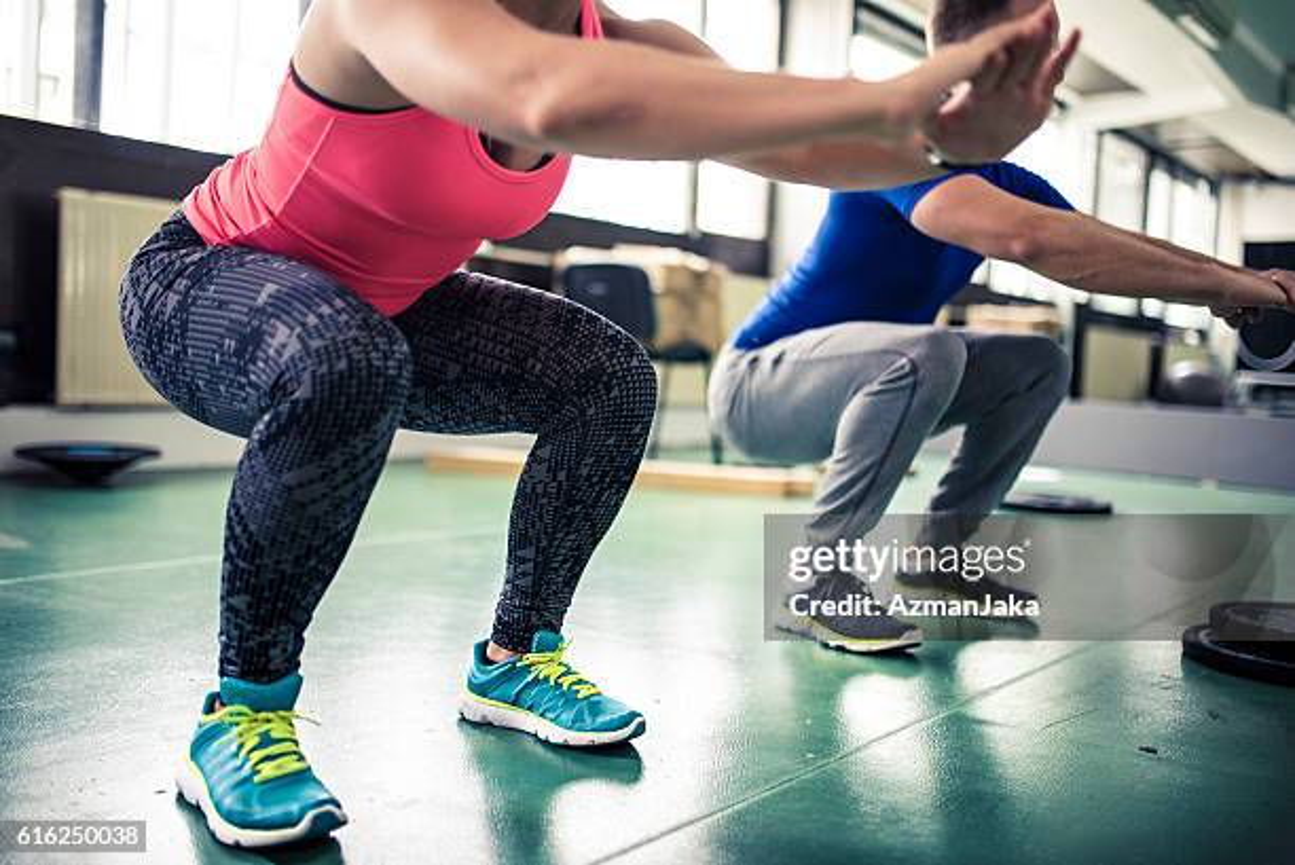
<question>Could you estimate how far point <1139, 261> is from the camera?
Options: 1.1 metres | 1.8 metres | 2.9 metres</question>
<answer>2.9 metres</answer>
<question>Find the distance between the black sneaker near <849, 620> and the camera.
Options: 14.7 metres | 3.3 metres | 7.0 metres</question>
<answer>3.3 metres</answer>
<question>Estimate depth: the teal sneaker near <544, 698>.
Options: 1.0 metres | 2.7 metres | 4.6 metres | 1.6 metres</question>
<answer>2.7 metres</answer>
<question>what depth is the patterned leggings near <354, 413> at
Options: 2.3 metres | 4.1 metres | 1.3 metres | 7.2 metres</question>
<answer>2.3 metres</answer>
